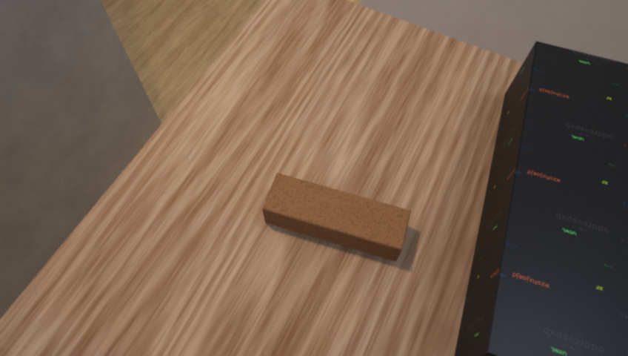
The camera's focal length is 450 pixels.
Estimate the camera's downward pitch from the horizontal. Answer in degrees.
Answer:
61 degrees
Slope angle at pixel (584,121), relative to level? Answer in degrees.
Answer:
0 degrees
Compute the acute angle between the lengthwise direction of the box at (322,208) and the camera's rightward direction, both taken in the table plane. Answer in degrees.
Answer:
17 degrees
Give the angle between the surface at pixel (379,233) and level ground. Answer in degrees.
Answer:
0 degrees
